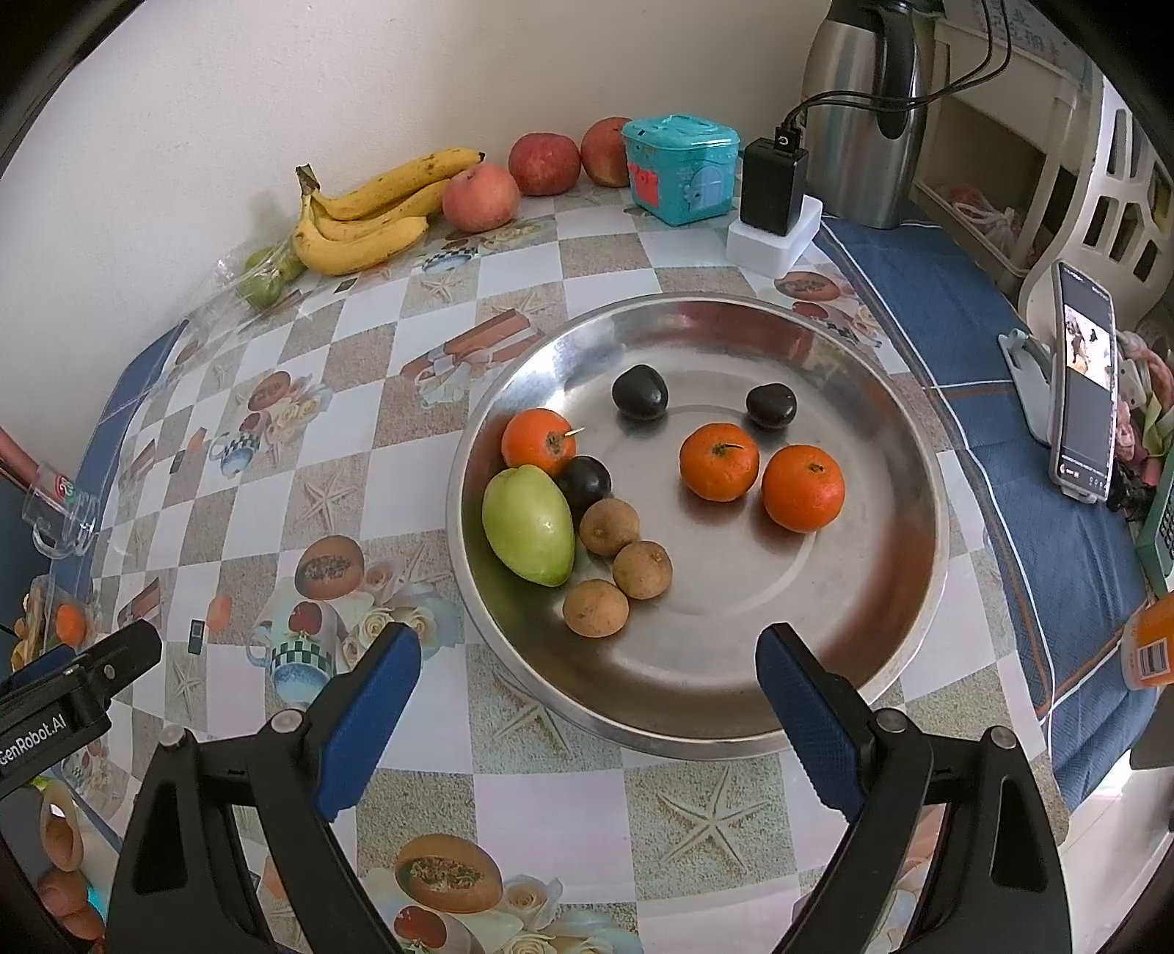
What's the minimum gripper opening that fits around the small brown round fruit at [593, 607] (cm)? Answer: 2.7 centimeters.
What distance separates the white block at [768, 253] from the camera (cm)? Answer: 26.7 centimeters.
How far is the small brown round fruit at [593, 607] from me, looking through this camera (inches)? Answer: 7.0 inches.
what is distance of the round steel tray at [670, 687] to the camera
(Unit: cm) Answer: 17.4 centimeters.
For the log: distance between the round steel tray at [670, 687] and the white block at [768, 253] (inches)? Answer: 11.3 inches.
